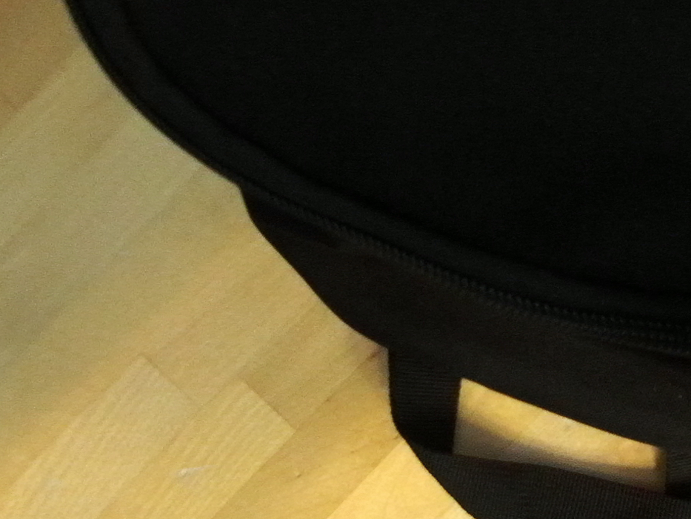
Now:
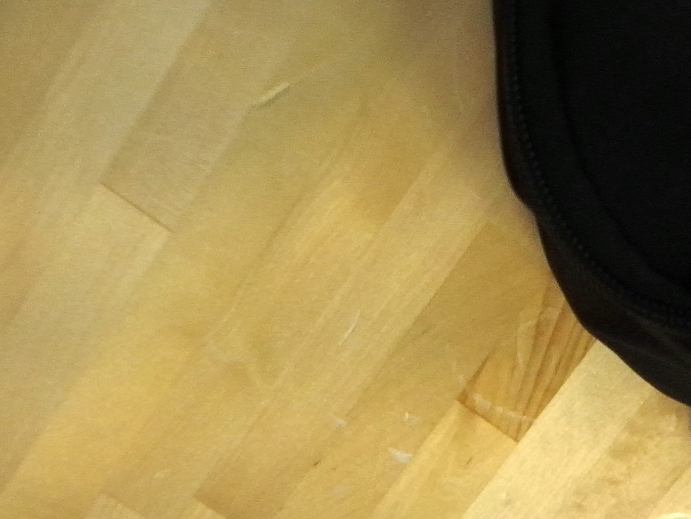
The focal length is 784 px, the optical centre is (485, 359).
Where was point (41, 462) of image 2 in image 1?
[83, 312]
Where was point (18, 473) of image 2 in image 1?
[55, 321]
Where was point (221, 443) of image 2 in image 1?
[278, 320]
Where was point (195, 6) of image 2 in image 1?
out of view
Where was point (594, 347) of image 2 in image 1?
hidden
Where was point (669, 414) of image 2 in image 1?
out of view
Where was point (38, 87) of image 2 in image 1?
out of view
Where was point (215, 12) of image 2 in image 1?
out of view
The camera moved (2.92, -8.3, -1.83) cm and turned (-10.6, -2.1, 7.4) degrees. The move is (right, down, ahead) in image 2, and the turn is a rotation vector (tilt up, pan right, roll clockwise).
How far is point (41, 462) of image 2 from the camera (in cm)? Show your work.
In image 1: (83, 312)
Lens distortion: small
Without the rotation = (83, 312) rotated by (10.6, 2.1, -7.4) degrees = (98, 217)
Shift in y = 217 - 462 = -245 px
Pixels from centre = 217 - 359 = -142 px
Depth = (focal length × move down - pixels from centre × move ahead) / shift = (784 × (-8.3) - (-142) × (-1.83)) / (-245) = (-6507.2 - 259.86) / (-245) = -6767.06 / (-245) = 27.6 cm
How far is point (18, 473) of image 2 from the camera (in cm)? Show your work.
In image 1: (55, 321)
Lens distortion: small
Without the rotation = (55, 321) rotated by (10.6, 2.1, -7.4) degrees = (73, 230)
Shift in y = 230 - 473 = -243 px
Pixels from centre = 230 - 359 = -129 px
Depth = (focal length × move down - pixels from centre × move ahead) / shift = (784 × (-8.3) - (-129) × (-1.83)) / (-243) = (-6507.2 - 236.07) / (-243) = -6743.27 / (-243) = 27.8 cm
